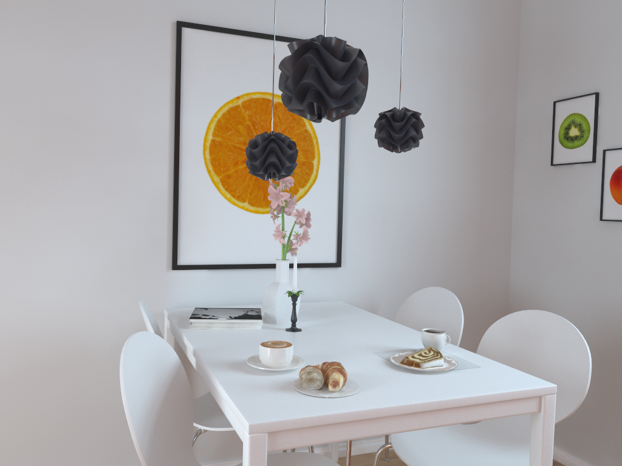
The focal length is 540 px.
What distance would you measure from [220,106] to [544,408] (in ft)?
5.54

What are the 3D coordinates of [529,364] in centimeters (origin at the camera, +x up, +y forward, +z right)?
(-48, 189, 83)

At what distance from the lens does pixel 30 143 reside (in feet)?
6.87

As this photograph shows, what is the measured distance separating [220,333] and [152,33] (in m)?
1.28

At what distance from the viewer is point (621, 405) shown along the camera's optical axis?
92.6 inches

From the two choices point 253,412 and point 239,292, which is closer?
point 253,412

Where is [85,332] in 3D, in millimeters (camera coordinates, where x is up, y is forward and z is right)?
(-430, 2197, -853)

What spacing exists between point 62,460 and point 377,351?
1416 millimetres

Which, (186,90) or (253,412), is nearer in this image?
(253,412)

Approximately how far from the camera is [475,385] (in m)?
1.38

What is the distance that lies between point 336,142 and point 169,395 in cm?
147

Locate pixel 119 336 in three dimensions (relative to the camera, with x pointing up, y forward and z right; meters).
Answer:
(-0.46, 2.25, -0.73)

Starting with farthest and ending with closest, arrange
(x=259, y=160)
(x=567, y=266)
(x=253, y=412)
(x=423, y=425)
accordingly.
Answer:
(x=567, y=266) > (x=259, y=160) > (x=423, y=425) > (x=253, y=412)

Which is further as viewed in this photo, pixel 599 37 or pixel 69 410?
pixel 599 37

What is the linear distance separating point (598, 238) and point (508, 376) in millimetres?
1346

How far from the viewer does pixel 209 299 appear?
2377 millimetres

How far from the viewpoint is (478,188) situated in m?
2.88

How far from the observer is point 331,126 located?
2542mm

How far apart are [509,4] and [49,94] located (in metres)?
2.36

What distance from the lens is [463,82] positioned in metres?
2.81

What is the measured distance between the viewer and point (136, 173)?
224cm

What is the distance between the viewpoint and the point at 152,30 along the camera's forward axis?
224cm

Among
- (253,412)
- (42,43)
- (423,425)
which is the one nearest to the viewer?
(253,412)
